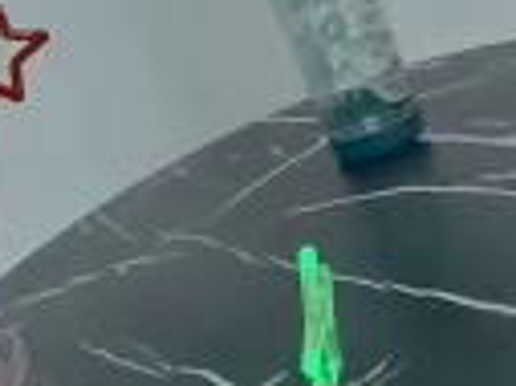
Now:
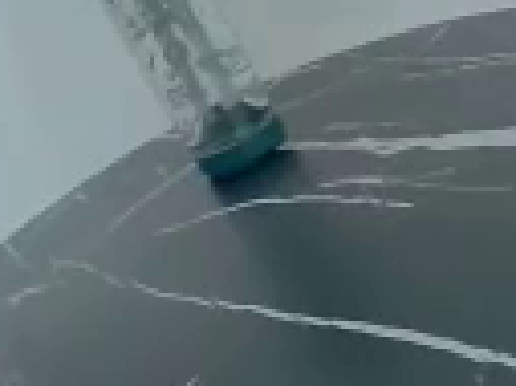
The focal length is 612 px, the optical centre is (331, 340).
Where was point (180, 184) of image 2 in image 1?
[307, 166]
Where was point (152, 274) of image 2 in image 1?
[296, 252]
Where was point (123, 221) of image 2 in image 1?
[245, 198]
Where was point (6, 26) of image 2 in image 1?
out of view
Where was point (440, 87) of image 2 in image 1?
out of view
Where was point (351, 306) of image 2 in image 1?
out of view
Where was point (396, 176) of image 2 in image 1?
out of view
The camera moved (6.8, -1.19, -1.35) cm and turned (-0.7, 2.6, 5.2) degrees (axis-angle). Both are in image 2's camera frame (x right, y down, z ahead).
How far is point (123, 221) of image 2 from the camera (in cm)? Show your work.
Match in image 1: (245, 198)
Lens distortion: too large to triangulate
Depth ≈ 46.8 cm
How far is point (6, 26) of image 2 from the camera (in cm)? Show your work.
Match in image 1: out of view, so can't triangulate
Depth ≈ 66.3 cm
